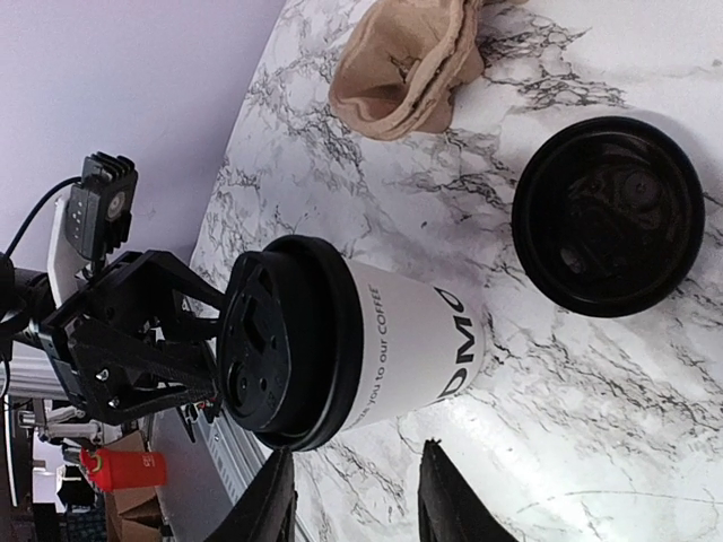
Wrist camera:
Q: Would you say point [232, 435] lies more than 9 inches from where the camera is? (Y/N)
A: Y
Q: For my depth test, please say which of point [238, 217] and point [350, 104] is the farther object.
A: Looks like point [238, 217].
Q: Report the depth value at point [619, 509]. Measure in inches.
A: I'd estimate 4.9 inches.
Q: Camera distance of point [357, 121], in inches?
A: The depth is 8.9 inches.
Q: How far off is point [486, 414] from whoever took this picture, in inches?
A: Point [486, 414] sits about 7.5 inches away.
